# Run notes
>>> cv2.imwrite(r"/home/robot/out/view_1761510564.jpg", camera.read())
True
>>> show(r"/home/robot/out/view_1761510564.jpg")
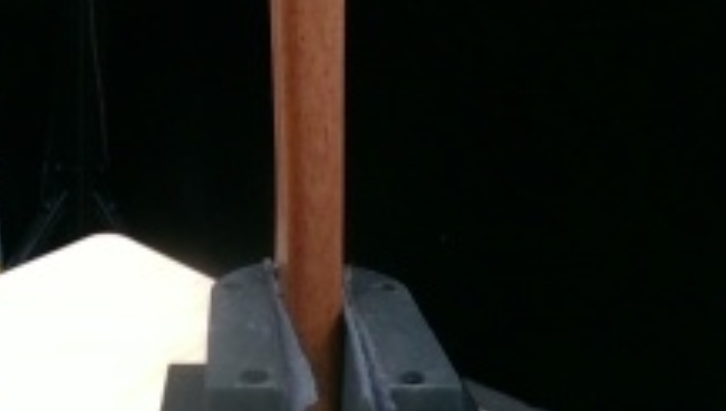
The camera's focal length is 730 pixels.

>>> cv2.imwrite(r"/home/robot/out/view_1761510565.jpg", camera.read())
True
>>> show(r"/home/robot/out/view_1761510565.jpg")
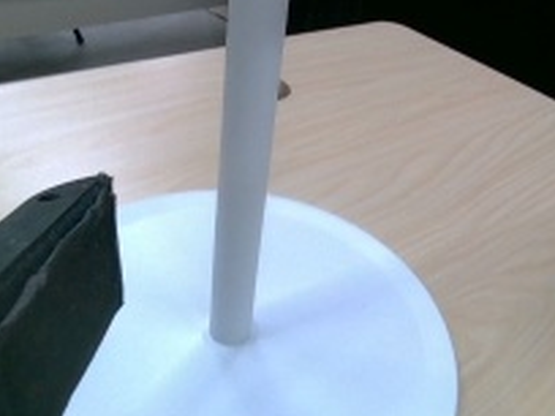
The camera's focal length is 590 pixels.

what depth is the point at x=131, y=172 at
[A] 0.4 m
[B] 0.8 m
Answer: [A]
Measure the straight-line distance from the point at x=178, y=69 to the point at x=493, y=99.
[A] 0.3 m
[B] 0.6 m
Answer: [A]
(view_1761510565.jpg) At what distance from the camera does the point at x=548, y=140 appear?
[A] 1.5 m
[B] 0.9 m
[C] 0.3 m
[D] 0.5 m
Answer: [D]
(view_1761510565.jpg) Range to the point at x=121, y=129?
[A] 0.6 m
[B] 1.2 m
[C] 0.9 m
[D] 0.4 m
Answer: [D]
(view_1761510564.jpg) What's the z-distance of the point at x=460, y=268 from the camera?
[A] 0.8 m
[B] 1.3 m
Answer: [B]
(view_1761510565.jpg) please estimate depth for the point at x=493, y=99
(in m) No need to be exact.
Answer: 0.5 m
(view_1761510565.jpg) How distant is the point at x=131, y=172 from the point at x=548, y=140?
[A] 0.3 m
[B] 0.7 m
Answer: [A]
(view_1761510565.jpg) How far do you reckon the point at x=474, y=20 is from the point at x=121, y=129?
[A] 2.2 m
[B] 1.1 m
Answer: [B]
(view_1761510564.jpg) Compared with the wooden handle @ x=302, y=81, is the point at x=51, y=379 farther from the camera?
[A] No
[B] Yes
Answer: [B]
